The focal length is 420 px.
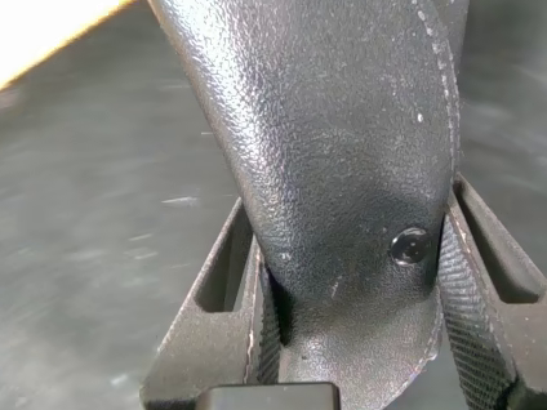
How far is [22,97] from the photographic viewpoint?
0.237 meters

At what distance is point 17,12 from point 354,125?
171mm

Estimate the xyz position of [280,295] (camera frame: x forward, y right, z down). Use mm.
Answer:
(132, 3, 28)

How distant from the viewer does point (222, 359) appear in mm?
101

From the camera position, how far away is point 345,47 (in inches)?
3.85

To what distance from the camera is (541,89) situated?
17.2cm

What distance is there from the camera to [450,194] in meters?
0.130

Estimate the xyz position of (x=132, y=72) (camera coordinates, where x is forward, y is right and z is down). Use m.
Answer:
(0.217, -0.071, -0.067)

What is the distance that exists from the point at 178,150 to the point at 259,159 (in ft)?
0.405

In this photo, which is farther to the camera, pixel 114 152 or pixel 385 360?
pixel 114 152

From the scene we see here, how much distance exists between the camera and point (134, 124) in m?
0.225

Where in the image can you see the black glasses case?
(325, 106)

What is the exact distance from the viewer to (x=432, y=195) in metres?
0.119

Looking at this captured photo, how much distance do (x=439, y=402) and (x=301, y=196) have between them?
186mm

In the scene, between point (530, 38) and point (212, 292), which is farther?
point (530, 38)

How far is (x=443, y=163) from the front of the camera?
0.116 metres

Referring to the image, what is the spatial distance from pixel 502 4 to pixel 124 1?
17.3 centimetres

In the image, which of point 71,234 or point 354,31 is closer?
point 354,31
